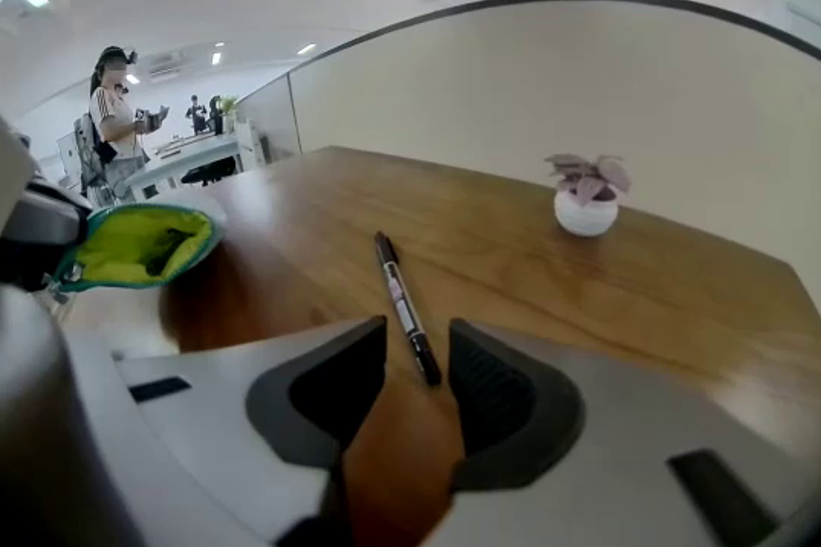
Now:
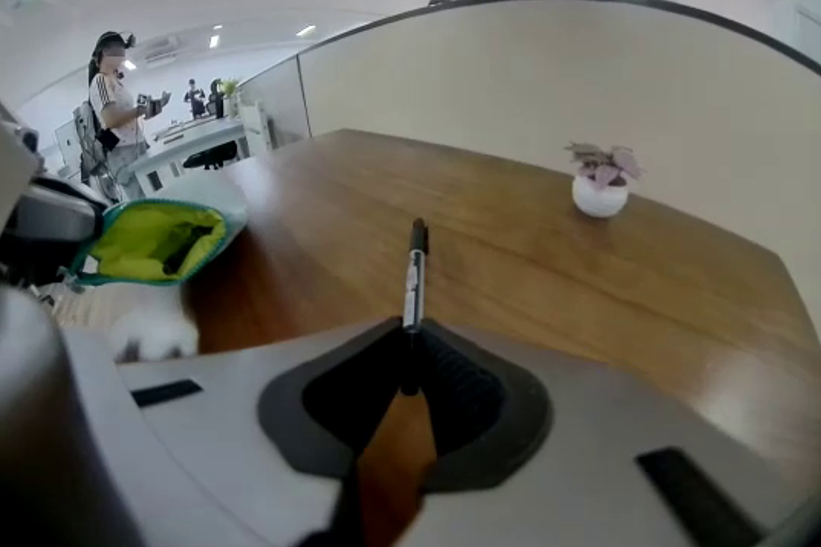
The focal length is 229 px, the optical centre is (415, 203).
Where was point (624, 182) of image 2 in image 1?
[613, 195]
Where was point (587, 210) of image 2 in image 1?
[572, 228]
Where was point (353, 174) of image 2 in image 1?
[330, 193]
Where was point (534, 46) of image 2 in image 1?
[513, 55]
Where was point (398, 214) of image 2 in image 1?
[365, 235]
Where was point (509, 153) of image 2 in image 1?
[493, 168]
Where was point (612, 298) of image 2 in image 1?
[594, 332]
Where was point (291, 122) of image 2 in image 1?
[283, 139]
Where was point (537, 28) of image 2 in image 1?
[516, 36]
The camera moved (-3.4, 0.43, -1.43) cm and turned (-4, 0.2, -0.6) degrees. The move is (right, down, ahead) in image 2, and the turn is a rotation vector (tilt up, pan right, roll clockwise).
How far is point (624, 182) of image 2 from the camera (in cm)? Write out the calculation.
In image 1: (613, 195)
Lens distortion: too large to triangulate
Depth by eye ≈ 18.7 cm
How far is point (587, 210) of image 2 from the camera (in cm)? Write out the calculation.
In image 1: (572, 228)
Lens distortion: too large to triangulate
Depth by eye ≈ 21.7 cm
